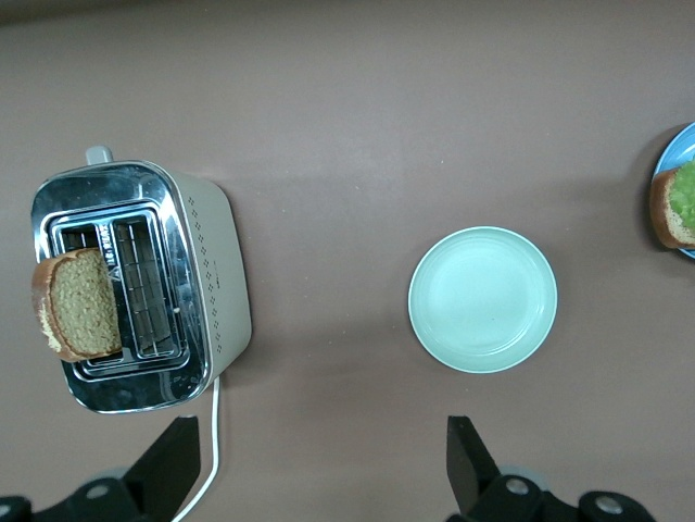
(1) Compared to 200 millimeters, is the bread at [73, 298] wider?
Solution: no
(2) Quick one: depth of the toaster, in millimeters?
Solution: roughly 406 millimeters
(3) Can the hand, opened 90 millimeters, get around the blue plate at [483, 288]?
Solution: no
